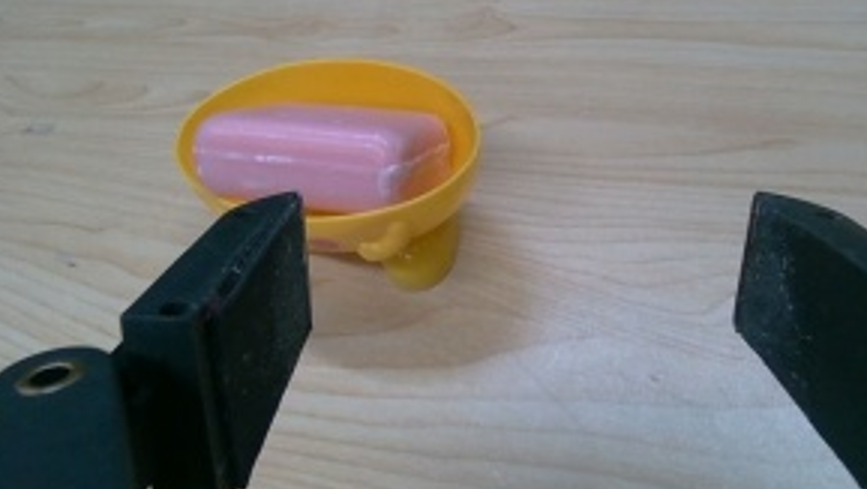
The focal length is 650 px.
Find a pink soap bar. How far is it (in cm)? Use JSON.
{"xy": [358, 157], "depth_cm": 20.2}
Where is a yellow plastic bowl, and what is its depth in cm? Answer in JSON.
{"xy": [403, 235], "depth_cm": 21.3}
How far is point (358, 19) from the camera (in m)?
0.37
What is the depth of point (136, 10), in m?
0.45
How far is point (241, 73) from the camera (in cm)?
37.0
